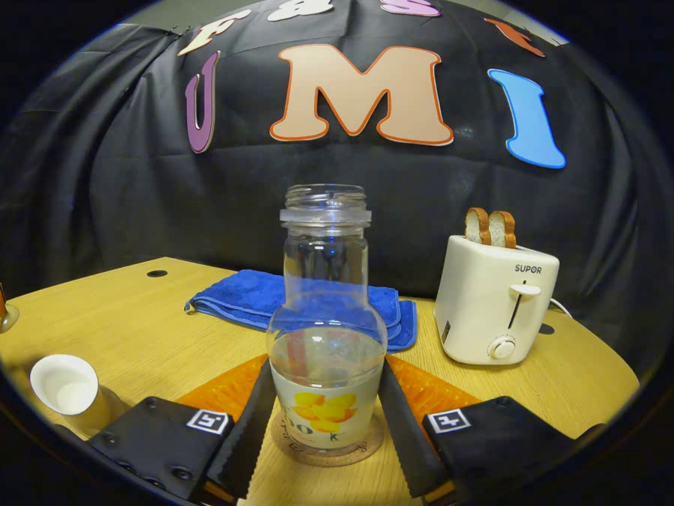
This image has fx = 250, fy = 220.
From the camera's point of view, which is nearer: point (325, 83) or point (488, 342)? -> Point (488, 342)
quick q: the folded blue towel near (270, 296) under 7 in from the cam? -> No
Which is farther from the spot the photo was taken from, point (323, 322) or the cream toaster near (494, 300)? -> The cream toaster near (494, 300)
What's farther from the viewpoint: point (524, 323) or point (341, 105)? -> Point (341, 105)
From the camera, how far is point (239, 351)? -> 9.9 in
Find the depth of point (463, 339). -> 9.1 in
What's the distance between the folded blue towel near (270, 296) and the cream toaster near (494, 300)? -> 13.1 in
